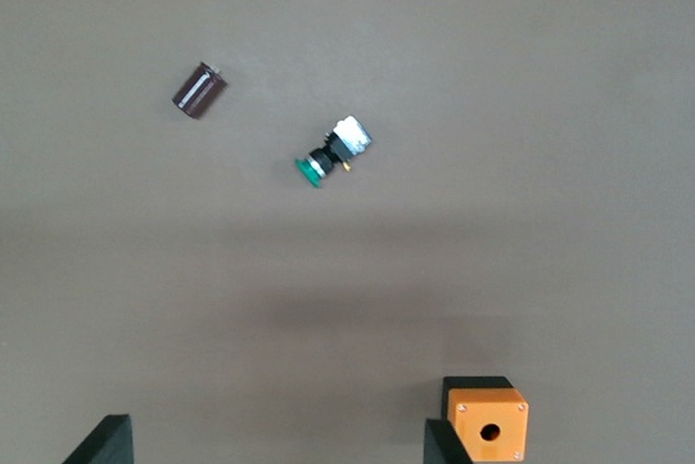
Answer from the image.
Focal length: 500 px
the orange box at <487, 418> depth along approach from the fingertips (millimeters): 353
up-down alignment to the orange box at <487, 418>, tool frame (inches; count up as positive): -6.6
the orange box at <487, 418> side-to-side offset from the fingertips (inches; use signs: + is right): 7.9
